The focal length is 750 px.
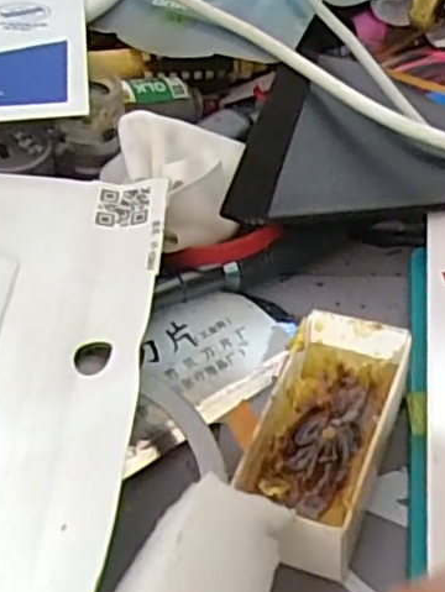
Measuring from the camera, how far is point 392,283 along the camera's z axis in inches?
7.26

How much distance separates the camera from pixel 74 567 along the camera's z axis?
0.371ft

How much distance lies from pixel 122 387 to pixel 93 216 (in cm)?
4.8

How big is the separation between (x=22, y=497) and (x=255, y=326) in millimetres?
68

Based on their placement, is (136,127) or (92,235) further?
(136,127)

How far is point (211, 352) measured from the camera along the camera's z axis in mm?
165

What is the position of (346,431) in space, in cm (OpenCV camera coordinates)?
(2.4, 2.6, 14.2)

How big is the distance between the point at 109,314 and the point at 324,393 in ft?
0.149

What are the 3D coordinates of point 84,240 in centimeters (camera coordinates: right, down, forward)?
(-3.0, -1.2, 16.3)

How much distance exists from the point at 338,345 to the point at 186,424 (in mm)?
35

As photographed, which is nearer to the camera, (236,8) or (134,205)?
(134,205)

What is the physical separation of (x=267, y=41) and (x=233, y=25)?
14 mm

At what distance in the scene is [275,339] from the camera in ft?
0.552

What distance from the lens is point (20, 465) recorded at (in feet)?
0.416

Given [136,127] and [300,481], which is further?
[136,127]

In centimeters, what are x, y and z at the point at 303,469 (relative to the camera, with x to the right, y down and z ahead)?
(1.5, 3.2, 13.8)

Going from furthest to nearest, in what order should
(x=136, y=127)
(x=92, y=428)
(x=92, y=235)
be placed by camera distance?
(x=136, y=127)
(x=92, y=235)
(x=92, y=428)

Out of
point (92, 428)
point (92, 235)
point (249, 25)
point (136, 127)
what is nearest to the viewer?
point (92, 428)

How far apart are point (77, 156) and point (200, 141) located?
3.3 cm

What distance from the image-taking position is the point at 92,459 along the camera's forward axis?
0.126m

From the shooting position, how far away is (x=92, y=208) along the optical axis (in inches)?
6.66

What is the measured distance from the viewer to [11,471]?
12.6cm

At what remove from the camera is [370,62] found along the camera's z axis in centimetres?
20.7
